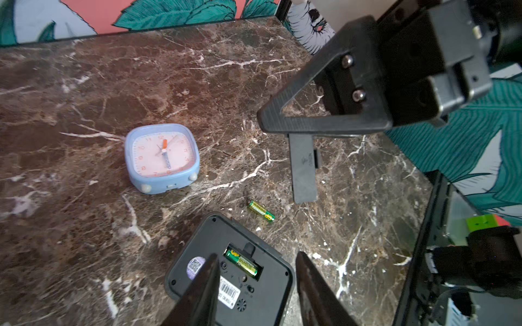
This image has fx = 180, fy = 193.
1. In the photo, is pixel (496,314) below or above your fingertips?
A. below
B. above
A
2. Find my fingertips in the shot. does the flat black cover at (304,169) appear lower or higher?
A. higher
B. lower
A
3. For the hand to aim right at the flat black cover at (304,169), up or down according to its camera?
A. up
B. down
A
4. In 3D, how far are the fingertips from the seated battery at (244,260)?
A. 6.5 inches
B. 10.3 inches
A
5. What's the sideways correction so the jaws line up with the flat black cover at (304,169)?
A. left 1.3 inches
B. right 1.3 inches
B
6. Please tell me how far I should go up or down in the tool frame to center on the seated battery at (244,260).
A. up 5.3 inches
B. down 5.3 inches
B
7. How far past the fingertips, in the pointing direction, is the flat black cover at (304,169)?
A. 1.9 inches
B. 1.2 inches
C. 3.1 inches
A
